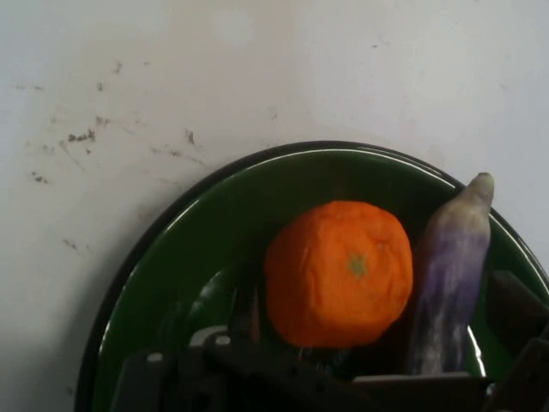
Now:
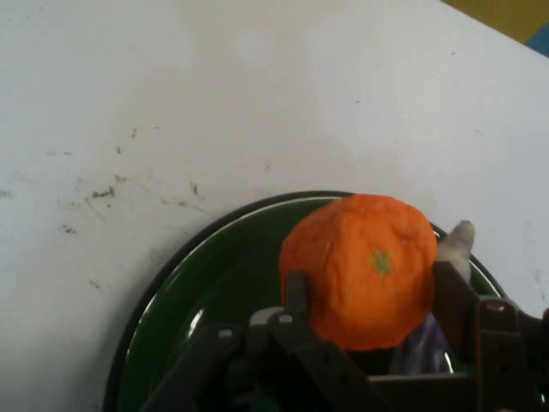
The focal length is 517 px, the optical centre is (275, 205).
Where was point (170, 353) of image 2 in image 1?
[160, 326]
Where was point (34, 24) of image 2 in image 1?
out of view
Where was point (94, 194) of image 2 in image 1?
[71, 137]
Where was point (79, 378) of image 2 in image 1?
[51, 353]
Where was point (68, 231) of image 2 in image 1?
[38, 179]
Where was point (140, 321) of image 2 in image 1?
[126, 288]
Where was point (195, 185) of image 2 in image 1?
[190, 133]
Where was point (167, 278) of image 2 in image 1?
[159, 238]
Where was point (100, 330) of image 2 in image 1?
[77, 297]
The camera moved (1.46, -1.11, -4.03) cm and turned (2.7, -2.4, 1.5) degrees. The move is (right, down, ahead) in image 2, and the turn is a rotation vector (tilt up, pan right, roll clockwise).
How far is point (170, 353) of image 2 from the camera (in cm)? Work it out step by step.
Match in image 1: (160, 326)
Lens distortion: small
Corrected for the turn = (160, 326) rotated by (-2.7, 2.4, -1.5) degrees = (185, 354)
Shift in x = 185 − 170 = 15 px
Pixels from centre = 185 − 275 = -90 px
Depth = (focal length × move right − pixels from centre × move ahead) / shift = (517 × 1.46 − (-90) × (-4.03)) / 15 = (754.82 − 362.7) / 15 = 392.12 / 15 = 26.1 cm
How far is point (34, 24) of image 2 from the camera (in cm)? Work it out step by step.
Match in image 1: out of view, so can't triangulate
Depth by eye ≈ 30.5 cm
